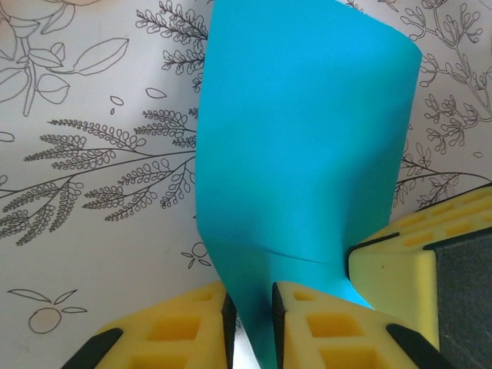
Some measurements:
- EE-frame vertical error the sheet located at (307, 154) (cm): up by 3.1
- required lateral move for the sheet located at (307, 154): right
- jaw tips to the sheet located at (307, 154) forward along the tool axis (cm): 4.2
